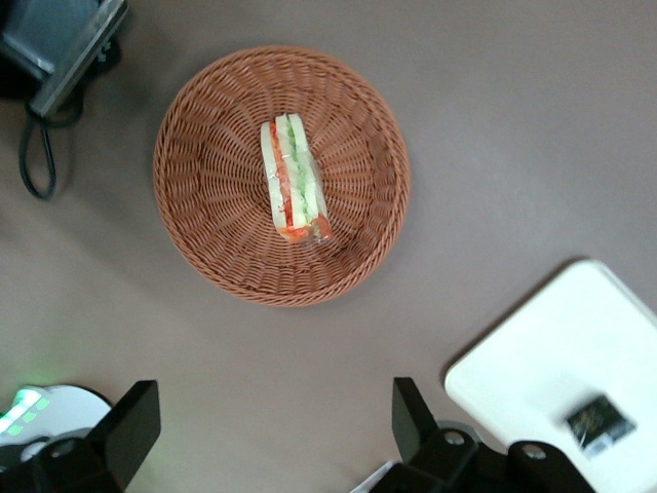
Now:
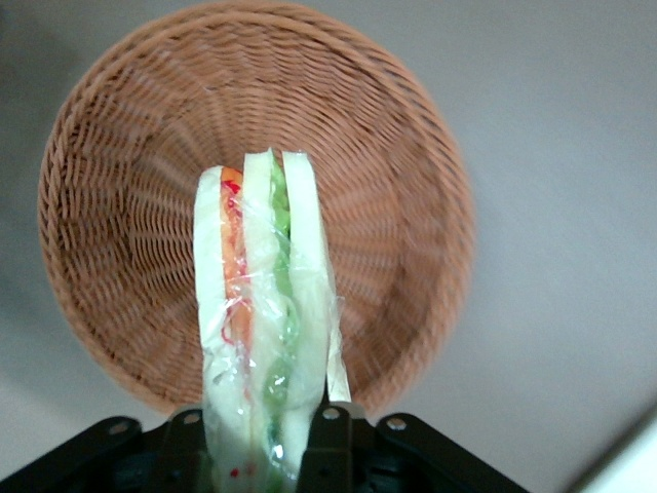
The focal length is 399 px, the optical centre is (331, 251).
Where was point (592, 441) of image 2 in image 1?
[466, 332]
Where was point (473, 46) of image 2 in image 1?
[427, 87]
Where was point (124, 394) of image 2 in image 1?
[180, 275]
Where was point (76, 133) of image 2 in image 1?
[186, 107]
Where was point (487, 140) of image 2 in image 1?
[428, 144]
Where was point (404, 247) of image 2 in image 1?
[371, 201]
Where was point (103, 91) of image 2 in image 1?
[206, 85]
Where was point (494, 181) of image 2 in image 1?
[429, 169]
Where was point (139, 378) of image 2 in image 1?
[202, 260]
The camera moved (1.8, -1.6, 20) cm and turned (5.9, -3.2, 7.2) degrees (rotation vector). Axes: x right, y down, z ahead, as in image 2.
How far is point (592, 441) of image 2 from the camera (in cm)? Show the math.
In image 1: (466, 332)
Lens distortion: small
Corrected for the turn = (466, 332) rotated by (-5.9, 3.2, -7.2) degrees = (507, 358)
Disparity in x = 507 - 592 = -85 px
Pixels from centre = 507 - 331 = 176 px
Depth = (focal length * move right - pixels from centre * move ahead) / disparity = (399 * 1.8 - 176 * 20) / (-85) = (718.2 - 3520) / (-85) = -2801.8 / (-85) = 33.0 cm
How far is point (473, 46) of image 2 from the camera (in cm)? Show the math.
In image 1: (427, 87)
Lens distortion: small
Corrected for the turn = (427, 87) rotated by (-5.9, 3.2, -7.2) degrees = (428, 120)
Disparity in y = 120 - 46 = 74 px
Pixels from centre = 120 - 251 = -131 px
Depth = (focal length * move down - pixels from centre * move ahead) / disparity = (399 * (-1.6) - (-131) * 20) / 74 = (-638.4 - (-2620)) / 74 = 1981.6 / 74 = 26.8 cm
